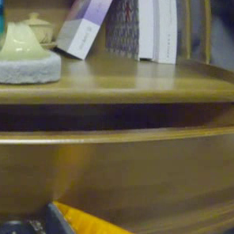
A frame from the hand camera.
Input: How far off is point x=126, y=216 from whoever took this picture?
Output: 166 mm
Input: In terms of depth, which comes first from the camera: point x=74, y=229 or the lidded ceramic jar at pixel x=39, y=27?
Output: point x=74, y=229
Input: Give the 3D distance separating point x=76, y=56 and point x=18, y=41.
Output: 170 mm
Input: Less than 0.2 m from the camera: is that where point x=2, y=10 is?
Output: no
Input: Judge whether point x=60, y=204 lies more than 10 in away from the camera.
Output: no
